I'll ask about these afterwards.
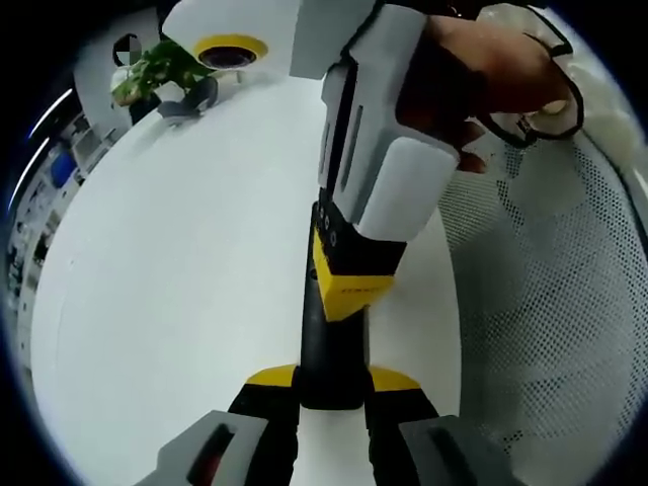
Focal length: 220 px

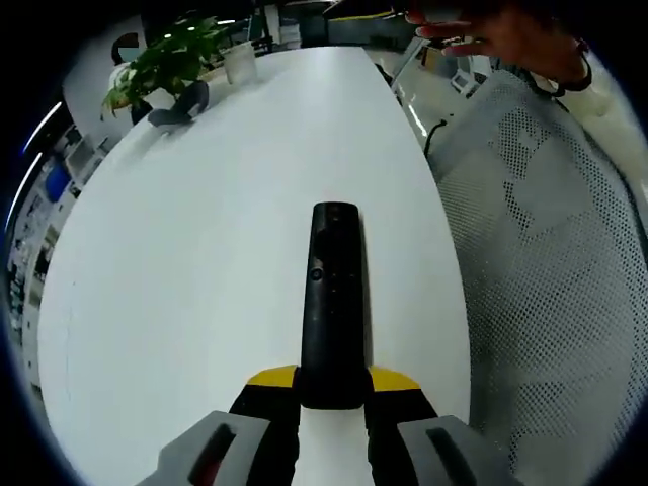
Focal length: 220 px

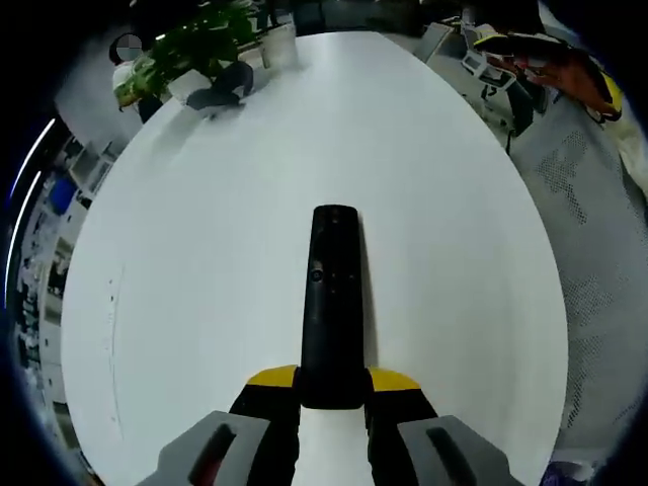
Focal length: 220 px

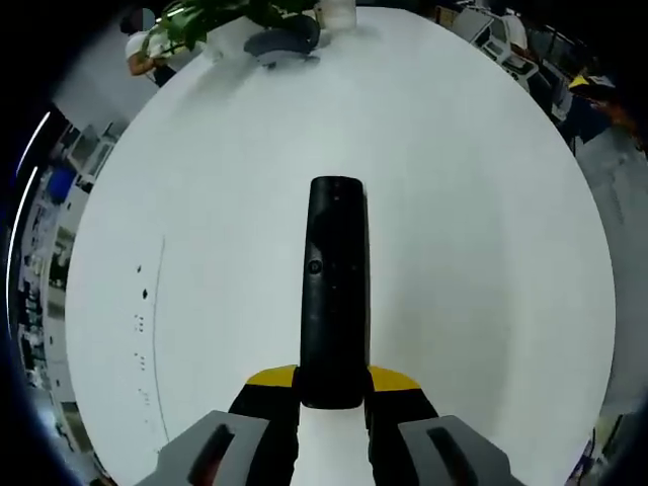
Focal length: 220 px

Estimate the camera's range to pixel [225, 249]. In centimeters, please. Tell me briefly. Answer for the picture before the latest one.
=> Approximately 19.2 centimeters.
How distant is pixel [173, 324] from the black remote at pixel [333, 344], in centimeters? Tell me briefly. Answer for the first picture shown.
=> Straight line: 13.4 centimeters.
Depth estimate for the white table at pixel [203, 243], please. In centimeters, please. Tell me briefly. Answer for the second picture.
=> Close to 17.9 centimeters.
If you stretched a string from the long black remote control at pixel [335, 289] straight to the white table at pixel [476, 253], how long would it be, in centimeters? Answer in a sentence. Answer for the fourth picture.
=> That's roughly 11.0 centimeters.
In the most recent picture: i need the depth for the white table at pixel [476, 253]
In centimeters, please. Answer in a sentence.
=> The white table at pixel [476, 253] sits about 13.7 centimeters away.
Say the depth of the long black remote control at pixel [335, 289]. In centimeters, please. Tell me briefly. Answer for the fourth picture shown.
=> Roughly 12.4 centimeters from the viewpoint.
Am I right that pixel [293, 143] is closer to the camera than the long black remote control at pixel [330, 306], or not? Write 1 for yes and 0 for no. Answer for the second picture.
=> 0
